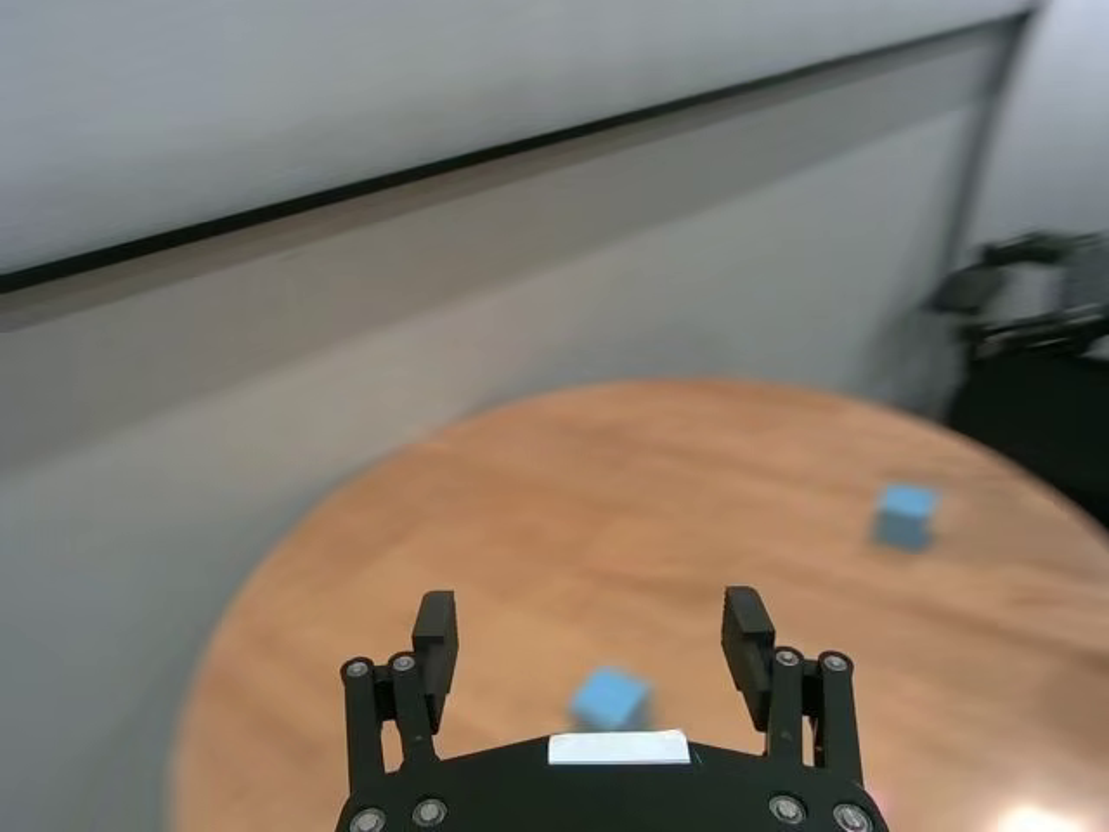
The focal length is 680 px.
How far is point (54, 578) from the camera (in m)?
0.497
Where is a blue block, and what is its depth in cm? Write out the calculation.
Pixel: (614, 701)
Opposite edges: (574, 699), (648, 699)
Size in the image = 648 - 574 = 74 px
Actual size ≈ 3.8 cm
Depth = focal length * actual size / size in the image = 680 * 3.8 / 74 = 34.9 cm
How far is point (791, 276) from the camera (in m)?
1.007
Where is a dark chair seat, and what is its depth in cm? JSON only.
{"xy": [1037, 408], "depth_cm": 111.9}
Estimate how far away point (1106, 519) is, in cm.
94.8
